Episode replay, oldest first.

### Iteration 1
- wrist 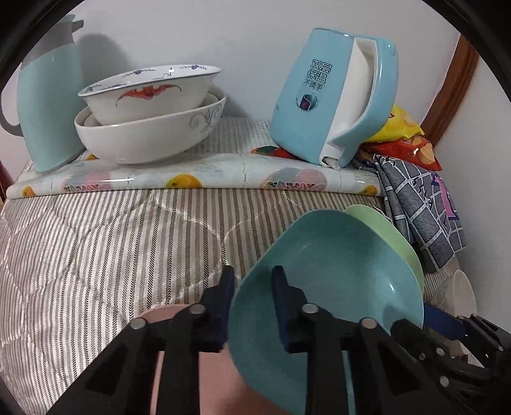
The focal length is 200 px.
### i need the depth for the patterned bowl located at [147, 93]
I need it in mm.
124 mm

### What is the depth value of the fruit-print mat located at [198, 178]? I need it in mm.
189 mm

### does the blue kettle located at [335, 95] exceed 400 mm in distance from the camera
no


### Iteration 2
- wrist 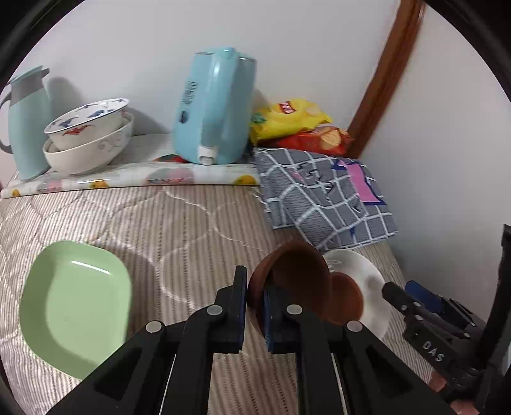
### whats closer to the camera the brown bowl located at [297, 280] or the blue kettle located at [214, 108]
the brown bowl

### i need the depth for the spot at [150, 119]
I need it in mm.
363 mm

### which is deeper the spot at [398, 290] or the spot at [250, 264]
the spot at [250, 264]


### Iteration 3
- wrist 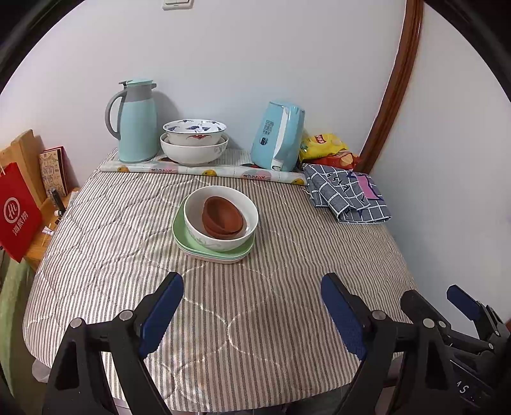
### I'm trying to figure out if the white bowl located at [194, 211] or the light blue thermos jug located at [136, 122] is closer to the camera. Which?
the white bowl

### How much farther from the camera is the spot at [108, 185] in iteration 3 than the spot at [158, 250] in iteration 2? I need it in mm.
179 mm

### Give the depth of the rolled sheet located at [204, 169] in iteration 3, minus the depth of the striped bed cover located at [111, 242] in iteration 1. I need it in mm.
332 mm

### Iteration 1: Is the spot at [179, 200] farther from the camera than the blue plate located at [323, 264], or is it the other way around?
the spot at [179, 200]

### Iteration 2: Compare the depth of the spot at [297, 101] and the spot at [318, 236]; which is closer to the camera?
the spot at [318, 236]

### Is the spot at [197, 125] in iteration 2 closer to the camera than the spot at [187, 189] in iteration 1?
no

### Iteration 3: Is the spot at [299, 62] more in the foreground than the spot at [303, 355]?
no

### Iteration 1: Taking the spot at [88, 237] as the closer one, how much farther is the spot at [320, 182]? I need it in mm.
76 mm

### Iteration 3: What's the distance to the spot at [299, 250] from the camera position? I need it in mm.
386 mm

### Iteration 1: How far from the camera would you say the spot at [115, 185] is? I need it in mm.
169 mm

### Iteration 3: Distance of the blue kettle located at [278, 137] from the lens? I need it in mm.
492 mm

